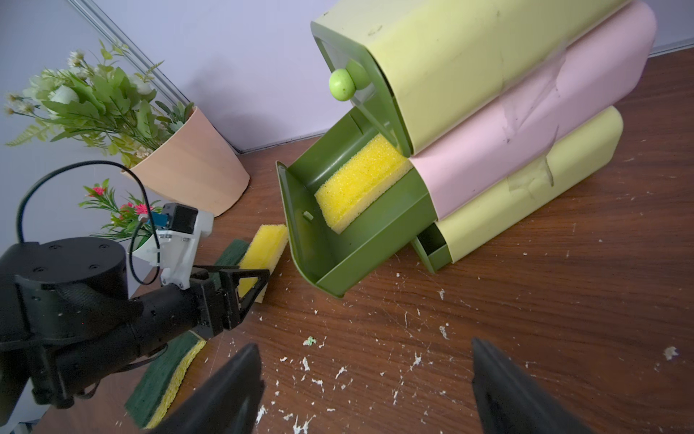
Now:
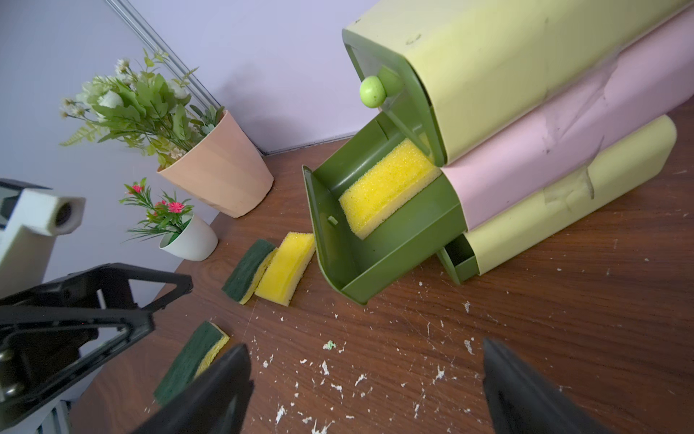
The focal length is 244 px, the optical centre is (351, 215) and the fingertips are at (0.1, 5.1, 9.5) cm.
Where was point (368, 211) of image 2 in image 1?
[343, 205]
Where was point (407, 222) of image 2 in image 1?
[381, 214]
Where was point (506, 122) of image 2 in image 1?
[468, 112]
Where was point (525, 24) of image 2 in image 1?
[478, 17]
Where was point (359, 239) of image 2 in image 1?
[335, 234]
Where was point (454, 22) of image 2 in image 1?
[412, 14]
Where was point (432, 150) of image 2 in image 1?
[398, 141]
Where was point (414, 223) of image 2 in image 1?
[388, 215]
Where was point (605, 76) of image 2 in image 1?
[556, 69]
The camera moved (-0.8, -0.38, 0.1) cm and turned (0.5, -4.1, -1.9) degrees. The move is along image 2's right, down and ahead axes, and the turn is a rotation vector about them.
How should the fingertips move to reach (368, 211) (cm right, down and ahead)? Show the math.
Same point in image 1: (343, 205)
Lens distortion: small
Corrected for the turn = (343, 205) rotated by (-0.5, 4.1, 1.9) degrees = (361, 207)
Parallax in x = 361 - 368 = -7 px, too small to triangulate
Depth ~ 28.7 cm
Right of the camera = (x - centre x) * depth / focal length = (368 - 351) * 28.7 / 244 = 2.0 cm
Down from the camera = (y - centre y) * depth / focal length = (211 - 215) * 28.7 / 244 = -0.5 cm
From the fingertips = (right, down, depth) - fingertips = (2.0, -0.5, 28.7) - (0.1, 5.1, 9.5) = (1.9, -5.6, 19.2) cm
Between the fingers? no
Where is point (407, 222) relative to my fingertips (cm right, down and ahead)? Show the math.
Same point in image 1: (381, 214)
Lens distortion: small
Corrected for the turn = (381, 214) rotated by (-0.5, 4.1, 1.9) degrees = (399, 217)
Parallax in x = 399 - 407 = -8 px, too small to triangulate
Depth ~ 26.2 cm
Right of the camera = (x - centre x) * depth / focal length = (407 - 351) * 26.2 / 244 = 6.0 cm
Down from the camera = (y - centre y) * depth / focal length = (222 - 215) * 26.2 / 244 = 0.8 cm
From the fingertips = (right, down, depth) - fingertips = (6.0, 0.8, 26.2) - (0.1, 5.1, 9.5) = (5.9, -4.3, 16.7) cm
Between the fingers? no
